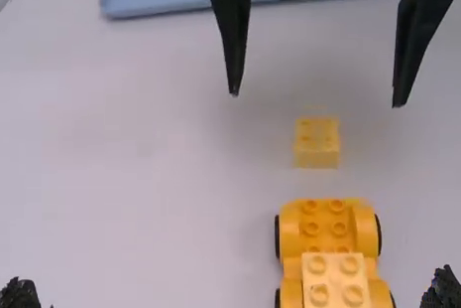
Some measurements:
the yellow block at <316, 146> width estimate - 3.2cm
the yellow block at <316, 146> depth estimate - 28.0cm
